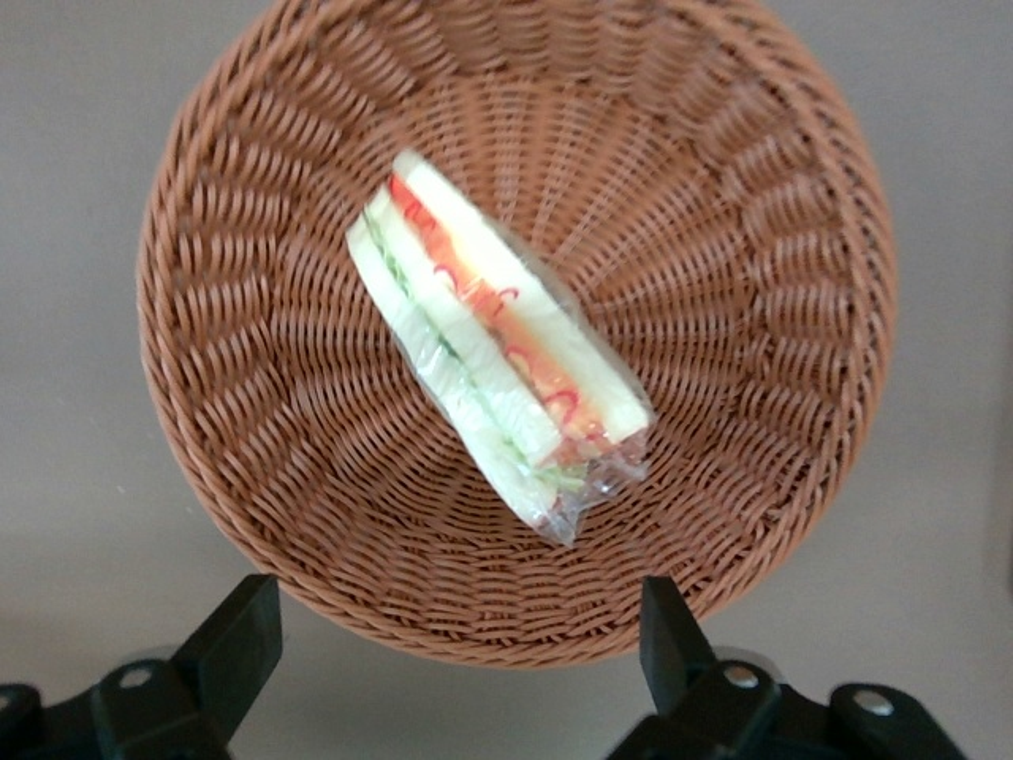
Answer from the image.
Of the two, the basket located at 744,317 and the sandwich located at 499,364, which is closest to the camera? Answer: The sandwich is nearer the lens.
